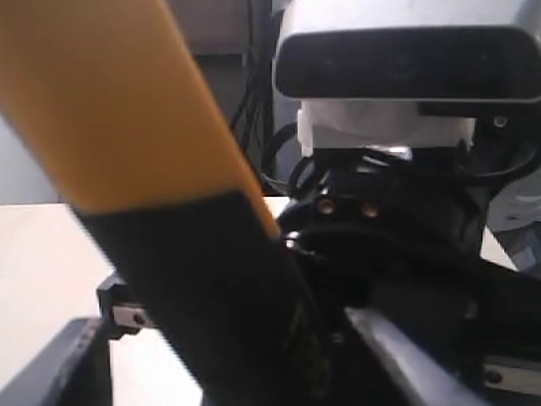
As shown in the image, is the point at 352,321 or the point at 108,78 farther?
the point at 352,321

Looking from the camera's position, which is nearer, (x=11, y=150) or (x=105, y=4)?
(x=105, y=4)

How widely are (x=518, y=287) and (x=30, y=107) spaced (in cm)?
13.9

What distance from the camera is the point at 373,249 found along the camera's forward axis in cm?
19.3

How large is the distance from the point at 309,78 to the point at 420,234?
5.6 cm

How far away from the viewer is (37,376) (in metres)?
0.09

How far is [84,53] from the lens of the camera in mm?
87

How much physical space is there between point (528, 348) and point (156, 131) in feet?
0.43

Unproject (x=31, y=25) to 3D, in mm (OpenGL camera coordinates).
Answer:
(-30, 23, -83)

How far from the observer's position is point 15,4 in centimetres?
8.1

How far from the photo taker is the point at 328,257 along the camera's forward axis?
196 millimetres

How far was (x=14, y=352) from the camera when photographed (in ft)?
1.91

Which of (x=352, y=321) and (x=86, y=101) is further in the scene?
(x=352, y=321)

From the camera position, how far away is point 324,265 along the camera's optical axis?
19.5cm

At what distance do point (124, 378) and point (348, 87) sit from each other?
0.42 meters

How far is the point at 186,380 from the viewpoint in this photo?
0.55 metres

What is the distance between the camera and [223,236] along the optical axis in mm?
113

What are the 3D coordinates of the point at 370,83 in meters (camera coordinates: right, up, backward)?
(0.028, 0.034, -0.194)

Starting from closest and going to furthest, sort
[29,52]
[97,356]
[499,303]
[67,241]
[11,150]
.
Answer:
[29,52] → [97,356] → [499,303] → [67,241] → [11,150]

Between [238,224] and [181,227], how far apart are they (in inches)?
0.45

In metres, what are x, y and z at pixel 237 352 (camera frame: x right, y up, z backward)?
(-0.006, -0.028, -0.126)

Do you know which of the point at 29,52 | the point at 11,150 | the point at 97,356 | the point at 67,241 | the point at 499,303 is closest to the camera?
the point at 29,52
